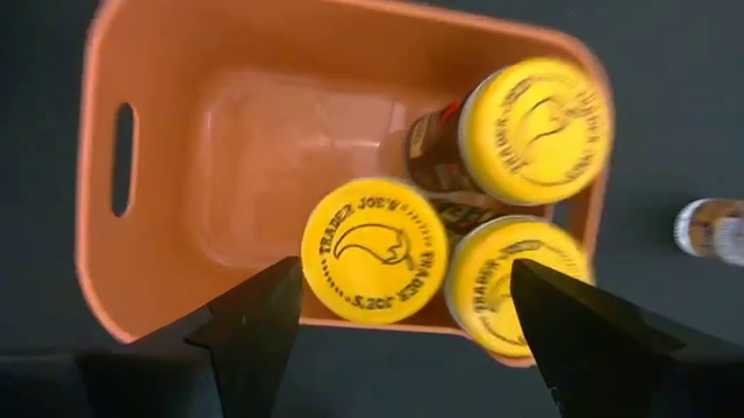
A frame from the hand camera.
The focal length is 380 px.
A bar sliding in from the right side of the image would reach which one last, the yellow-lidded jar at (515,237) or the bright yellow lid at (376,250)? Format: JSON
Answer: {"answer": "the bright yellow lid"}
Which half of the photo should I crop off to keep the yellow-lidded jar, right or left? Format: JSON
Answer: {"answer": "left"}
